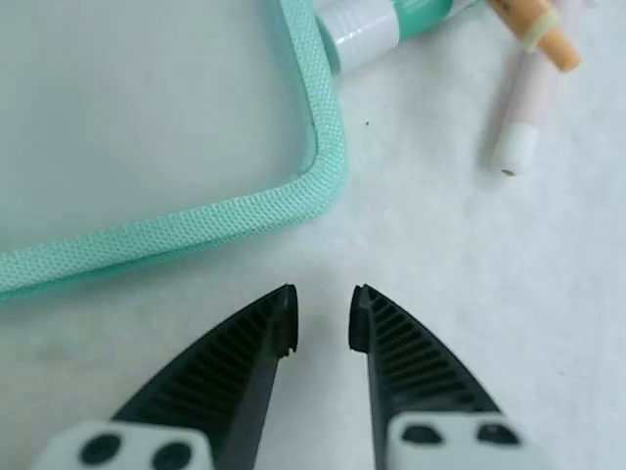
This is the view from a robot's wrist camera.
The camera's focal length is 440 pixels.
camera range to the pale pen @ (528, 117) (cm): 18.7
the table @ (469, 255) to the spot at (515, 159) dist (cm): 4.4
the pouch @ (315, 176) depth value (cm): 15.5
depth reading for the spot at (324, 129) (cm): 15.9
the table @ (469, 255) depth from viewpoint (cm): 19.3
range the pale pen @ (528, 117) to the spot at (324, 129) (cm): 9.1
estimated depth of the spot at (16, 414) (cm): 15.1
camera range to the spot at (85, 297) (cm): 16.0
